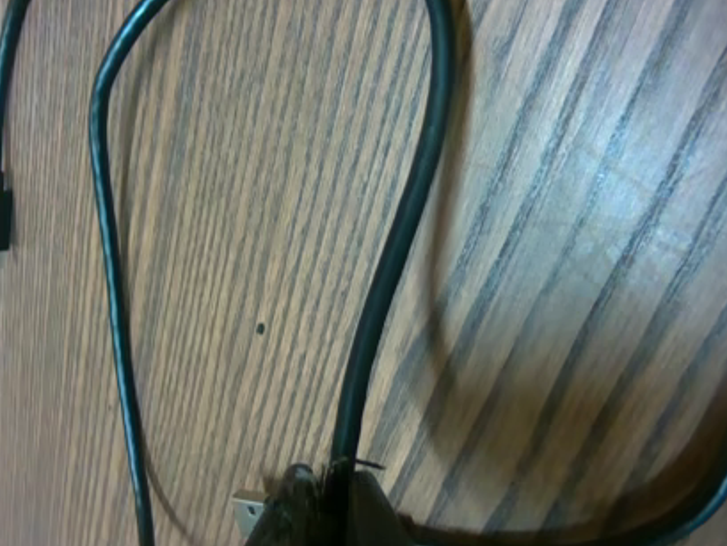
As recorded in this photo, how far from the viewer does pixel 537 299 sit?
11.1 centimetres

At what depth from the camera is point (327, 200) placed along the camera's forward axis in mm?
133

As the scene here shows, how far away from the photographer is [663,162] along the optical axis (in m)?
0.096

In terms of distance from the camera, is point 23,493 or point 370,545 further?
point 23,493

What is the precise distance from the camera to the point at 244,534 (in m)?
0.169

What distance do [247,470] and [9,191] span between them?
0.139 metres

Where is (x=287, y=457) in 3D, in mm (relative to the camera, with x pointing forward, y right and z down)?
(155, -21, 50)

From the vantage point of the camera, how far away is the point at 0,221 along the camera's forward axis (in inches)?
8.30

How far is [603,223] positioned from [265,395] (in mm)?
96

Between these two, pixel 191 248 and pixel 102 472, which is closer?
pixel 191 248

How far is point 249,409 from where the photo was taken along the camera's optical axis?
16.0 cm

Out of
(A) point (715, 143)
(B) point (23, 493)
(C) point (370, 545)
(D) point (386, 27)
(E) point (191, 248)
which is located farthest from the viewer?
(B) point (23, 493)

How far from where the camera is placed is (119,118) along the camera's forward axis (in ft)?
0.554

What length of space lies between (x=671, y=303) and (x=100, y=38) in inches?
6.47

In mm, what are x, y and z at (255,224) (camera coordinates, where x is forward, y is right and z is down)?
(147, -28, -12)

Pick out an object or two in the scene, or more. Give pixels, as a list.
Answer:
- cables (400, 262)

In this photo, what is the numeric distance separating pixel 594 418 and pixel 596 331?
0.66 inches

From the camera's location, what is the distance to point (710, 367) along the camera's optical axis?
0.097m
